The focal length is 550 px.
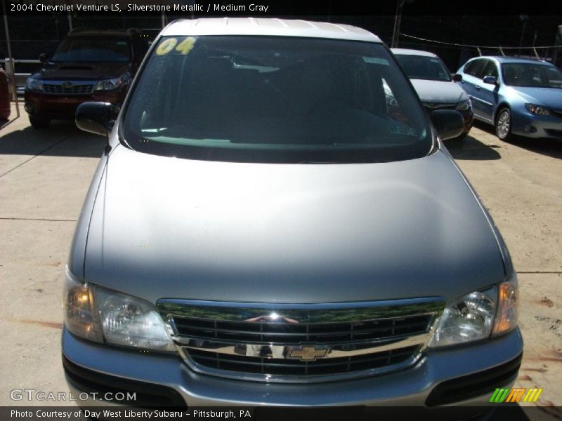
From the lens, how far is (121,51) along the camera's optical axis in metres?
10.1

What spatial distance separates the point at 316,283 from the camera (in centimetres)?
192

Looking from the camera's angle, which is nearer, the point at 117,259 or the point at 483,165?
the point at 117,259

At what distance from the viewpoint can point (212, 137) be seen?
2848 millimetres

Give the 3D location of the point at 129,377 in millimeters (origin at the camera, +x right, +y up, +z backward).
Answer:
(-529, -585, -1928)

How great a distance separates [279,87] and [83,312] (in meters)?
1.72

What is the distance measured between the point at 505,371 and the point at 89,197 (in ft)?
6.13

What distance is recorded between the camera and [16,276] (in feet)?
13.4

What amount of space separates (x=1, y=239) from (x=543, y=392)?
4.26m

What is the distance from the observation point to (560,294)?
4.14m

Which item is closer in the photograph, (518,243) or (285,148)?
(285,148)

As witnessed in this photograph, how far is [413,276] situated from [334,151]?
3.15ft

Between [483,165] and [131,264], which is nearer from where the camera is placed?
[131,264]

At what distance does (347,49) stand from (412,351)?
2.05 m

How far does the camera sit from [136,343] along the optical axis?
1.99m

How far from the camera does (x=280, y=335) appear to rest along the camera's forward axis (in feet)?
6.23

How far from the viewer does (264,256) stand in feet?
6.51

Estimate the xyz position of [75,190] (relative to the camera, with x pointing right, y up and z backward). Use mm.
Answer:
(-2283, 222, -6133)

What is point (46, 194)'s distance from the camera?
5.99m

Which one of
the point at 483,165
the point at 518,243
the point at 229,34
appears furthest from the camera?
the point at 483,165

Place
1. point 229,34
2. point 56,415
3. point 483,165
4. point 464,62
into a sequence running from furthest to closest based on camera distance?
point 464,62 → point 483,165 → point 229,34 → point 56,415

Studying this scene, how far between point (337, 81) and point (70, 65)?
7596mm

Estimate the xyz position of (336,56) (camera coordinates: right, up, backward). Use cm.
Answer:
(33, 93, -334)
